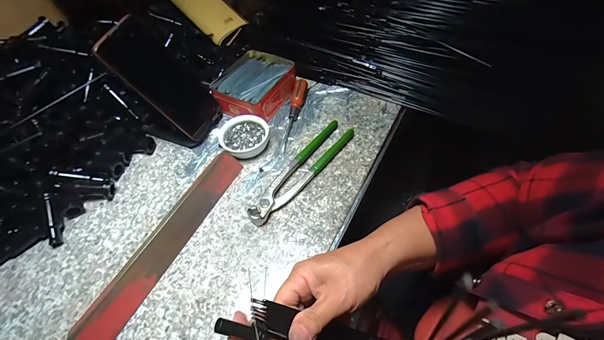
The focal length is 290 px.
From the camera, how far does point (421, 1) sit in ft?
1.65

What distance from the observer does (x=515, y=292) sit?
8.79 inches

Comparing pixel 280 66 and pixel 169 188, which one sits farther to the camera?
pixel 280 66

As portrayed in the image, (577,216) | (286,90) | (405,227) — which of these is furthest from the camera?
(286,90)

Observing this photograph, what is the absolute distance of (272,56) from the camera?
511 millimetres

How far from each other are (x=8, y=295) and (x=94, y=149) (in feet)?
0.67

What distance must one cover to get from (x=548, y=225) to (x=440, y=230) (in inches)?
3.32

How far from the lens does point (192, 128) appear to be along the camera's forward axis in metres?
0.44

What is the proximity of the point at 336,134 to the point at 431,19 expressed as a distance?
272 millimetres

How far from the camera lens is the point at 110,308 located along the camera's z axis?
11.71 inches

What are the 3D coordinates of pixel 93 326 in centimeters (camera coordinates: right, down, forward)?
(-20.9, 15.7, 29.0)

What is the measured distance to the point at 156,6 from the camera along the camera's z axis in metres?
0.63

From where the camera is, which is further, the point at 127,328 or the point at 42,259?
the point at 42,259

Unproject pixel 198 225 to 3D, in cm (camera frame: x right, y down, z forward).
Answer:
(-13.4, 7.2, 37.4)

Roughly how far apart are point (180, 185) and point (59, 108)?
0.21 metres

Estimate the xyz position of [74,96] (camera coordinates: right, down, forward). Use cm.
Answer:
(-34.6, -11.2, 44.1)

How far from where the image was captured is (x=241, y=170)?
0.42 meters

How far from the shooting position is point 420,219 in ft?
1.00

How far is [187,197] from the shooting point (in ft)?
1.23

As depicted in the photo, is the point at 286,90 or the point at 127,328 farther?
the point at 286,90

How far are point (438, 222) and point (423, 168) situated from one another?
642mm

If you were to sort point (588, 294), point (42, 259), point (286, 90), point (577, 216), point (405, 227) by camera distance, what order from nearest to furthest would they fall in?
point (588, 294), point (577, 216), point (405, 227), point (42, 259), point (286, 90)

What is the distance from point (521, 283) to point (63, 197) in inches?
20.40
